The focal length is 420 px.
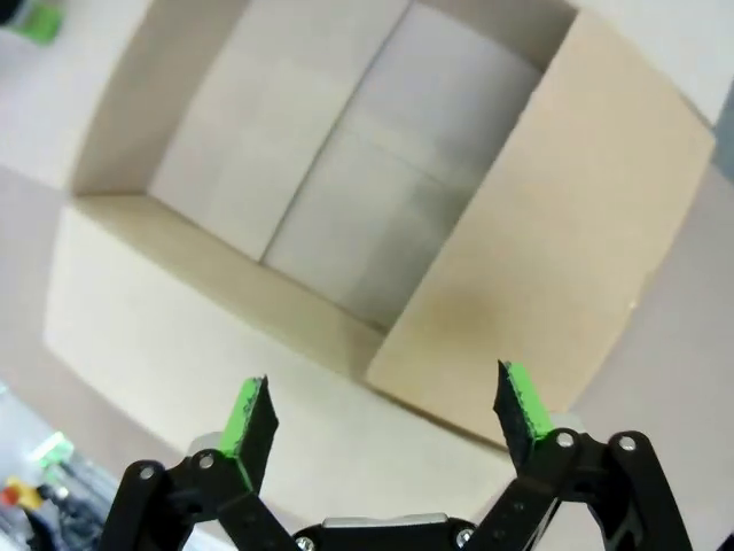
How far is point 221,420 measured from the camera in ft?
0.777

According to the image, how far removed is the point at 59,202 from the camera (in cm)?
32.9

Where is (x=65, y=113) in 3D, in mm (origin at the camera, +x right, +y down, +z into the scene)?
(-197, -113, 204)

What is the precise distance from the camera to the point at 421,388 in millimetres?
220

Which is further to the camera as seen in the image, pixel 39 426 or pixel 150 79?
pixel 39 426

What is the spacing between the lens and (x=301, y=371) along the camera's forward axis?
0.225 meters

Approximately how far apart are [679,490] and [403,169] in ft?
1.518

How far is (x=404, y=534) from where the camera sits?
81 millimetres

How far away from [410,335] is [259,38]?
263 mm

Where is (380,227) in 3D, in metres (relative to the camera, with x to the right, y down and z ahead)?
(0.009, -0.043, 0.309)

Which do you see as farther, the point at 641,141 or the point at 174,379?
the point at 174,379

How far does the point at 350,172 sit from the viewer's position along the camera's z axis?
0.995 feet

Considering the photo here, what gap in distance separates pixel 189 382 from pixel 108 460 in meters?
0.272

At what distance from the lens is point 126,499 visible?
0.272 ft

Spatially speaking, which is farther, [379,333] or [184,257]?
[379,333]

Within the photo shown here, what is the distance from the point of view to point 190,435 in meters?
0.242

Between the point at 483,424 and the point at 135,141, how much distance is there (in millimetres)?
305

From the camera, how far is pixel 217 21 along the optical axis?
0.855 feet

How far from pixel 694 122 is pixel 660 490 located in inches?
8.52

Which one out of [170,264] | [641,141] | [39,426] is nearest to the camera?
[641,141]

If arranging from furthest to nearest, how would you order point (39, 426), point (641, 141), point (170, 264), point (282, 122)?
1. point (39, 426)
2. point (282, 122)
3. point (170, 264)
4. point (641, 141)

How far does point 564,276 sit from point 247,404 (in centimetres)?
16.7

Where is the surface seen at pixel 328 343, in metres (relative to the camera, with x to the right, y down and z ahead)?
(-0.024, 0.036, 0.254)
